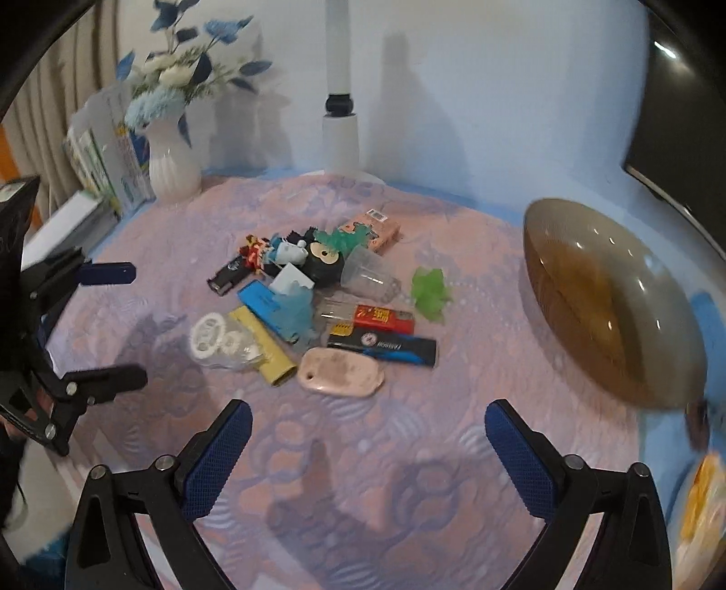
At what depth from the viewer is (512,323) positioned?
226mm

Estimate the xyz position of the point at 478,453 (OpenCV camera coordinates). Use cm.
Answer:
(7.5, 8.8, 16.1)

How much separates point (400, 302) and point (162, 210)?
430 millimetres

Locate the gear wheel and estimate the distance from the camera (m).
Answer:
[209,336], 0.197 m

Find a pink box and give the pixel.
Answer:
[372,229]

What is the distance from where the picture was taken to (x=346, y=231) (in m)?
0.265

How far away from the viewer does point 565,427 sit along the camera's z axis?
16.4cm

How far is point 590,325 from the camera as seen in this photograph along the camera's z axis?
0.223 m

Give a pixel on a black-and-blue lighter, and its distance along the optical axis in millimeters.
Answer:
(386, 348), 201 millimeters

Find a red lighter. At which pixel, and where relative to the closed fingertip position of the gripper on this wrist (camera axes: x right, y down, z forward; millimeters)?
[384,319], offset (13, -38, 88)

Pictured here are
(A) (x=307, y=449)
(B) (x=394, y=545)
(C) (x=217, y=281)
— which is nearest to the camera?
(B) (x=394, y=545)

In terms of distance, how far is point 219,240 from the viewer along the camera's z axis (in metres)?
0.299

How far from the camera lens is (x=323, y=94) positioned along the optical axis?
32.1 cm

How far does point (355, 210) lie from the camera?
0.303m

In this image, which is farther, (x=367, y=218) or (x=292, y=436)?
(x=367, y=218)

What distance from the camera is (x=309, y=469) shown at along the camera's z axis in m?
0.157

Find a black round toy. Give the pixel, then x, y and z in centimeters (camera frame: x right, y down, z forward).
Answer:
(325,263), at (-3.4, -4.7, 22.8)

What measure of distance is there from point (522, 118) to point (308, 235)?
1.060 feet

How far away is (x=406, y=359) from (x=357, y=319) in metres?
0.049

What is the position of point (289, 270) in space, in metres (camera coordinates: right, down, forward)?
(-0.062, -0.040, 0.217)

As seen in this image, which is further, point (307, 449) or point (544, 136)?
point (544, 136)

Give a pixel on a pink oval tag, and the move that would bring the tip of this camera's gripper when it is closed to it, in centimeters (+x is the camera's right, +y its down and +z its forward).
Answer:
(340, 375), offset (-1.8, 0.1, 5.9)

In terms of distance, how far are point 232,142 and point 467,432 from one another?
0.602 metres
